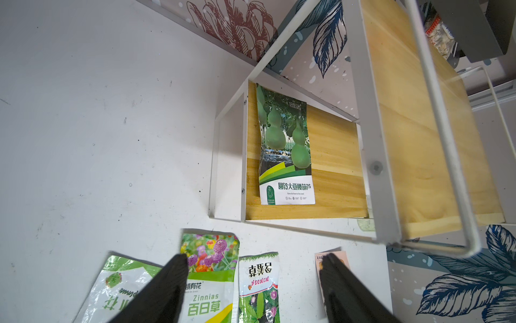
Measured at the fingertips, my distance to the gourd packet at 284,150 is 0.210 m.
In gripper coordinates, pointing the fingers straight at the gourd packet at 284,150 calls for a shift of 0.048 m right and 0.034 m down.
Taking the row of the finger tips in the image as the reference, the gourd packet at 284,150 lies above it.
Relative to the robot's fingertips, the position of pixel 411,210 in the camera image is higher.
